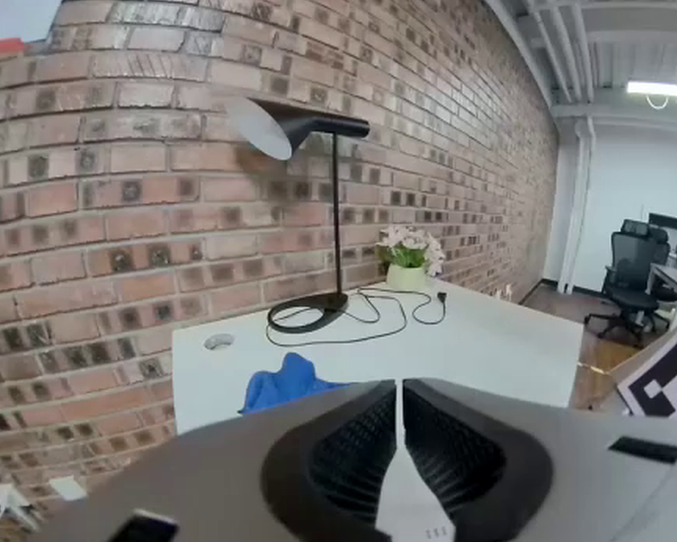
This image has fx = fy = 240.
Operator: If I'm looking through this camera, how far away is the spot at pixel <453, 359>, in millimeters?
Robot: Roughly 381 mm.
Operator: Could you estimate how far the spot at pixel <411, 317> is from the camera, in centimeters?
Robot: Roughly 54.9 cm.
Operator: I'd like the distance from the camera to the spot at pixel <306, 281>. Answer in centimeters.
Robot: Roughly 63.8 cm.
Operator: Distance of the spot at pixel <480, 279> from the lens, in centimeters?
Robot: Roughly 127.1 cm.
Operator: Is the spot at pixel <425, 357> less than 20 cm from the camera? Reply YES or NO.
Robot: NO.
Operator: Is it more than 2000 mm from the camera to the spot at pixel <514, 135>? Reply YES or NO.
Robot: NO.
